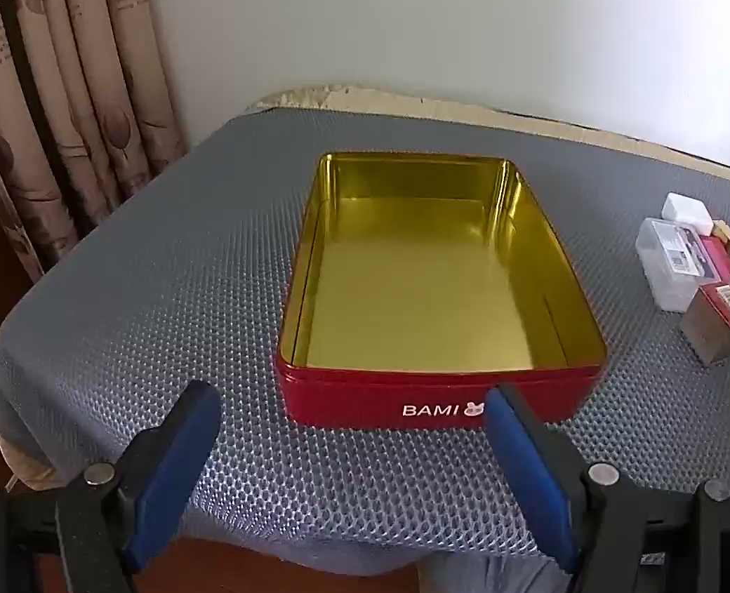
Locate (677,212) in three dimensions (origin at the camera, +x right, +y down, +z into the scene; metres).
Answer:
(0.318, -0.077, 0.346)

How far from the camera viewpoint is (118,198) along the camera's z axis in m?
0.723

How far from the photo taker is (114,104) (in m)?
0.616

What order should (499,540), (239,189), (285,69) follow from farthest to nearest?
(285,69), (239,189), (499,540)

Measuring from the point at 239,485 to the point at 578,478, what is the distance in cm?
19.9

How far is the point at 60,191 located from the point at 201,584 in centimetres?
73.9

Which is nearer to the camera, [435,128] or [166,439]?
[166,439]

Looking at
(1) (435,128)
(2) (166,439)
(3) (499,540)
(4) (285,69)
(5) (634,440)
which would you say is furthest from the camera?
(4) (285,69)

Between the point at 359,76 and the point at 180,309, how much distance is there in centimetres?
49.9

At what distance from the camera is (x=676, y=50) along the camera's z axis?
428mm

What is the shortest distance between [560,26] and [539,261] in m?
0.419

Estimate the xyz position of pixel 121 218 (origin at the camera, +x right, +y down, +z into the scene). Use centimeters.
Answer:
(-26.1, -8.0, 40.3)

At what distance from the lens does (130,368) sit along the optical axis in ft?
0.885

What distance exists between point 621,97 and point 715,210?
23.3cm

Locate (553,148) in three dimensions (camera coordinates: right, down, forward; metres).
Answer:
(0.246, -0.187, 0.496)

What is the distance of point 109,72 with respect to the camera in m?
0.582

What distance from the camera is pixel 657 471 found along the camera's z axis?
0.670 ft

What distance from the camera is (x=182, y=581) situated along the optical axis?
617 mm

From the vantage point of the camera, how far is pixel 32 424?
0.310 meters

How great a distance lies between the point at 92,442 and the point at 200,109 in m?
0.680

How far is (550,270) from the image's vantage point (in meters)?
0.286

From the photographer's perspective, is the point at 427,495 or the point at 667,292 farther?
the point at 667,292
